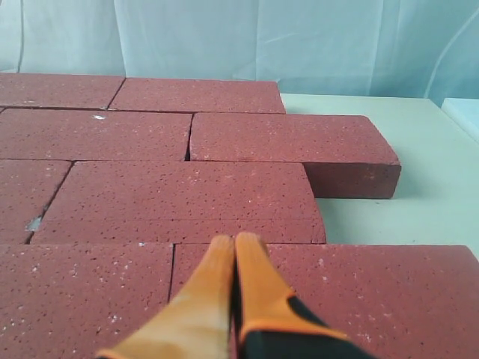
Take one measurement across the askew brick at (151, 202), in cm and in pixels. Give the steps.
Actual span: about 23.6 cm
Edges: (53, 202), (315, 202)
Span in the image = 315 - 53 = 262 px
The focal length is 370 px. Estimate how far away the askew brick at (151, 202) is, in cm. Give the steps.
Depth = focal length * actual span / span in the image = 370 * 23.6 / 262 = 33.3 cm
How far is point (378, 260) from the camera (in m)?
0.290
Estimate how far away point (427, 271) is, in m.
0.284
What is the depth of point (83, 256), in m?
0.278
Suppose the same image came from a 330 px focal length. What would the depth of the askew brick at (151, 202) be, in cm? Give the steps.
Depth = focal length * actual span / span in the image = 330 * 23.6 / 262 = 29.7 cm
